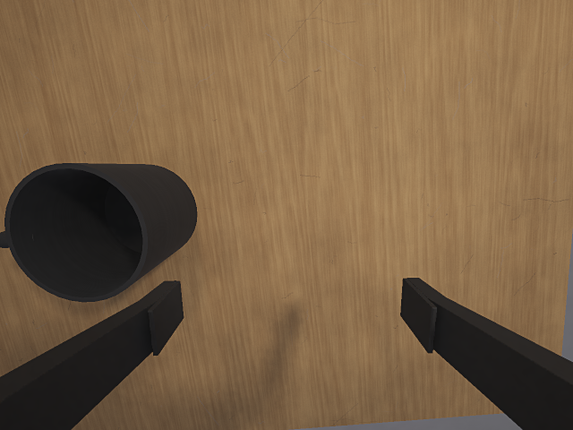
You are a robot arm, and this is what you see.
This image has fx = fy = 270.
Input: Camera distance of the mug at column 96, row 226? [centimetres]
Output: Somewhere near 22.5 cm.
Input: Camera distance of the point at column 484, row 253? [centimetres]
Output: Somewhere near 24.4 cm.
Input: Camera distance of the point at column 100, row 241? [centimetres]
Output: Somewhere near 22.2 cm.
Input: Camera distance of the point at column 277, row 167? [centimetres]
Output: Somewhere near 23.2 cm.
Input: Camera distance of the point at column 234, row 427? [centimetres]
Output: Somewhere near 28.1 cm.
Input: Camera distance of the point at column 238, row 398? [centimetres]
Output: Somewhere near 27.4 cm.
